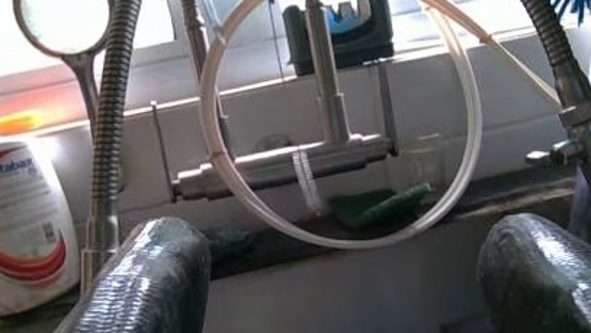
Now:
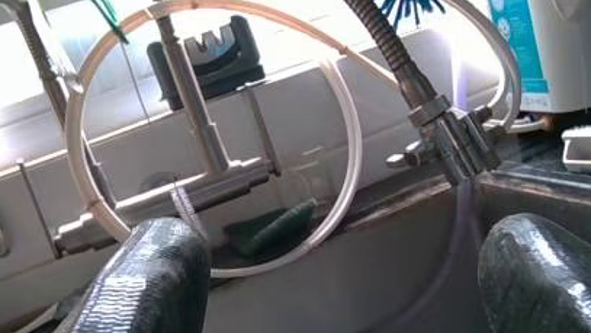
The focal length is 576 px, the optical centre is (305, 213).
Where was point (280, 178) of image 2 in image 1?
[396, 158]
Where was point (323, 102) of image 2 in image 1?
[447, 89]
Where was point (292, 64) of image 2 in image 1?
[422, 46]
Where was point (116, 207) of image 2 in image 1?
[236, 161]
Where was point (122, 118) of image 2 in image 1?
[251, 76]
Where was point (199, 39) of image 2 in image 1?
[336, 9]
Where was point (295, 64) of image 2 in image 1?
[425, 47]
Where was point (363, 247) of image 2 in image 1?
[467, 240]
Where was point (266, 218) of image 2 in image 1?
[375, 196]
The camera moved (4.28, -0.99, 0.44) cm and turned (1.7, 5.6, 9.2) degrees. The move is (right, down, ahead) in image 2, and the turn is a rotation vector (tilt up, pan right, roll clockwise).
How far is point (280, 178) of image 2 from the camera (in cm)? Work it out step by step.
Match in image 1: (396, 158)
Lens distortion: small
With the camera's turn undone = (396, 158) rotated by (-1.7, -5.6, -9.2) degrees = (331, 166)
Shift in x = 331 − 280 = 51 px
Pixels from centre = 331 − 305 = 26 px
Depth = (focal length × move right − pixels from centre × move ahead) / shift = (576 × 4.28 − 26 × 0.44) / 51 = (2465.28 − 11.44) / 51 = 2453.84 / 51 = 48.1 cm
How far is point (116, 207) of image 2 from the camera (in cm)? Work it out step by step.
Match in image 1: (236, 161)
Lens distortion: small
With the camera's turn undone = (236, 161) rotated by (-1.7, -5.6, -9.2) degrees = (172, 194)
Shift in x = 172 − 116 = 56 px
Pixels from centre = 172 − 305 = -133 px
Depth = (focal length × move right − pixels from centre × move ahead) / shift = (576 × 4.28 − (-133) × 0.44) / 56 = (2465.28 − (-58.52)) / 56 = 2523.8 / 56 = 45.1 cm
